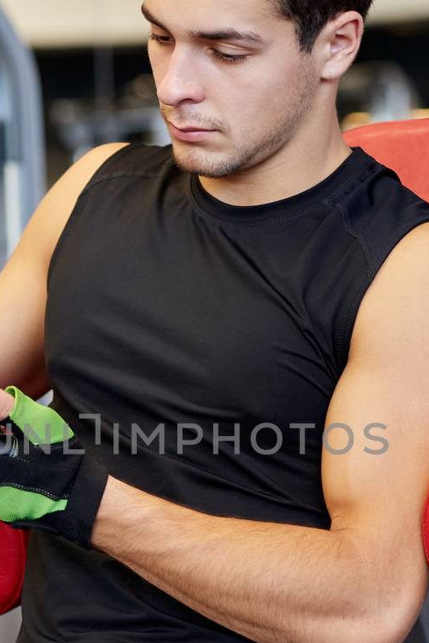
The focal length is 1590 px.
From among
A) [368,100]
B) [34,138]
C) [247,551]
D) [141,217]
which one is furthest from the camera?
[368,100]

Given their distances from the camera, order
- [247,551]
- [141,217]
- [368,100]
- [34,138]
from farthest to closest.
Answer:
[368,100]
[34,138]
[141,217]
[247,551]

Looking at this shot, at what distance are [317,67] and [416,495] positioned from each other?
36 cm

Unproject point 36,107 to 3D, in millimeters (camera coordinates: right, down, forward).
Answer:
(-229, -274, 2061)

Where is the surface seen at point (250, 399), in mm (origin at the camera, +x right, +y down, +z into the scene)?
(28, 62, 1255)

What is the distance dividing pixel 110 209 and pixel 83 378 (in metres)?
0.16

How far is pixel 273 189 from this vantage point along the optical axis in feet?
4.37

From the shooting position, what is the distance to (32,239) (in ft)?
4.78

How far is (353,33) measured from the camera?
1318mm

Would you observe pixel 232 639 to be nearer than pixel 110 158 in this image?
Yes

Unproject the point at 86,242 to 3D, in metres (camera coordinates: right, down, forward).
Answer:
(-0.11, -0.07, 1.38)

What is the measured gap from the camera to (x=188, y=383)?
1.28m

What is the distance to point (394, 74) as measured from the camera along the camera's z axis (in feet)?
13.5

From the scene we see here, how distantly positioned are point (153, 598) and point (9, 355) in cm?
30

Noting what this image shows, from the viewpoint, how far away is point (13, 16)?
394 cm

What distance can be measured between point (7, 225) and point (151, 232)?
0.71 meters

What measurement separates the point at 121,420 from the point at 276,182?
24 centimetres

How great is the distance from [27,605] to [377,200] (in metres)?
0.45

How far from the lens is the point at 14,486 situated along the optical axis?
1.12m

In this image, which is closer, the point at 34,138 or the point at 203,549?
the point at 203,549

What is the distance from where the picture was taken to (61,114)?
3878mm

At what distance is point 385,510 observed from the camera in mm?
1169

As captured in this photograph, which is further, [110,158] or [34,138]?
[34,138]
